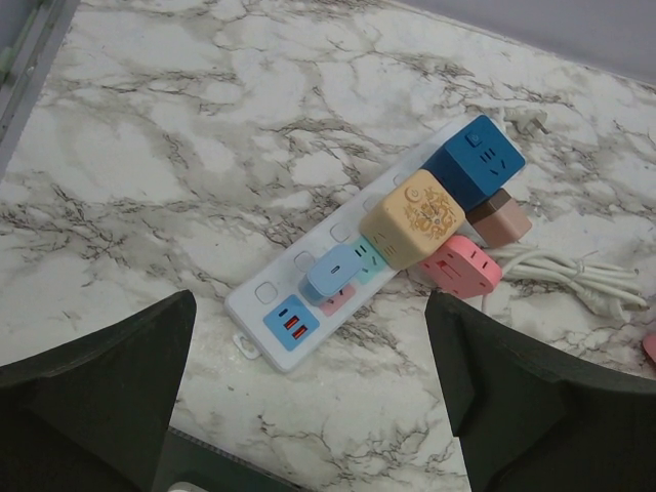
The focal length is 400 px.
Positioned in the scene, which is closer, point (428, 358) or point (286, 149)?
point (428, 358)

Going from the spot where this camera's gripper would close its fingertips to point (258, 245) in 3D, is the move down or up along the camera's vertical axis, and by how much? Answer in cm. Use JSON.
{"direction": "up", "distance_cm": 2.4}

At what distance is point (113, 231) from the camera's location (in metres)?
0.341

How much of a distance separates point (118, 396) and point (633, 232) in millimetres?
562

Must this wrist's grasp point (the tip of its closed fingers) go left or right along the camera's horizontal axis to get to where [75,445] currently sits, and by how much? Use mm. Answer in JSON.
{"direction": "left", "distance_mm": 44}

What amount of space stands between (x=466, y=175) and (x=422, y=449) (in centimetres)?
23.7

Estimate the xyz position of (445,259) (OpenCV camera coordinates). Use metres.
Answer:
(0.095, 0.007, 0.336)

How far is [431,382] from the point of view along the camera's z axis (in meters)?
0.364

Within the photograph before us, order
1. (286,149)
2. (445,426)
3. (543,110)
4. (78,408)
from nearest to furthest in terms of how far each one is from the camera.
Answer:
(78,408)
(445,426)
(286,149)
(543,110)

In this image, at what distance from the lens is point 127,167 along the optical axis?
36.1 centimetres

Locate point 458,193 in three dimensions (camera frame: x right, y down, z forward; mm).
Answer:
(112, -51, 353)

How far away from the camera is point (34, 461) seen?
6.8 cm

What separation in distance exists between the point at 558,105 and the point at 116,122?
1.685ft

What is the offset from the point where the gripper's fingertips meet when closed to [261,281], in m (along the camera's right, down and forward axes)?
(-0.050, 0.006, 0.177)

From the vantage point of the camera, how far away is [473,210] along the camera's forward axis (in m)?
0.368

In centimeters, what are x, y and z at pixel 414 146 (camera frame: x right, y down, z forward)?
(9.1, -11.4, 43.8)

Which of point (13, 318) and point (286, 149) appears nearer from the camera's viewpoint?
point (13, 318)

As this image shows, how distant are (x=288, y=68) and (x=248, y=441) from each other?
0.367m

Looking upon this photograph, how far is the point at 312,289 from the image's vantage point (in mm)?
300

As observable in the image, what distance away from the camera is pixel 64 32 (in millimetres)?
389

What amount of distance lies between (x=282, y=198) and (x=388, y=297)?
13.8 centimetres

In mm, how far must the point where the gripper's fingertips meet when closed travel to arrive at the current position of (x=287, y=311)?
179

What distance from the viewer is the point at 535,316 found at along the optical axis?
409 millimetres

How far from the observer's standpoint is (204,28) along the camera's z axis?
423 mm

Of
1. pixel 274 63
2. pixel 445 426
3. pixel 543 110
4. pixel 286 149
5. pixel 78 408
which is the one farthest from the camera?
pixel 543 110

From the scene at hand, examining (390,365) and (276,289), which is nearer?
(276,289)

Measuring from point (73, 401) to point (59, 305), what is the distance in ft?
0.951
